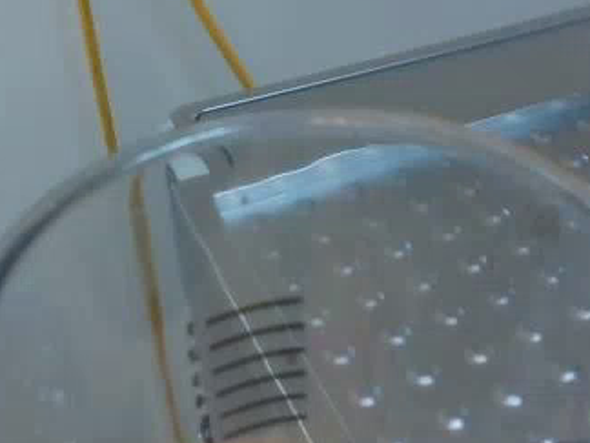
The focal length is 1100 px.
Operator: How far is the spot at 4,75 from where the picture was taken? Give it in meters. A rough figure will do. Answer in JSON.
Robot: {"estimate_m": 1.01}
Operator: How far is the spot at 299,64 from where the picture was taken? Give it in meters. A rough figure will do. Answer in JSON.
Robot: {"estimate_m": 1.13}
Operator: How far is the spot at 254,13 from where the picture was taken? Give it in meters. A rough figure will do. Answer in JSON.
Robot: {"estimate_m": 1.08}
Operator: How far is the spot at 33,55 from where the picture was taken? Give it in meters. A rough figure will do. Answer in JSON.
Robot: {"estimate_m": 1.02}
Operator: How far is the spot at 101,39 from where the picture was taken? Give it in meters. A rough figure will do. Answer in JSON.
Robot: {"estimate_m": 1.03}
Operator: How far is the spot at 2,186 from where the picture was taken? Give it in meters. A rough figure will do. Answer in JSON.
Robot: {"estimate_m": 1.06}
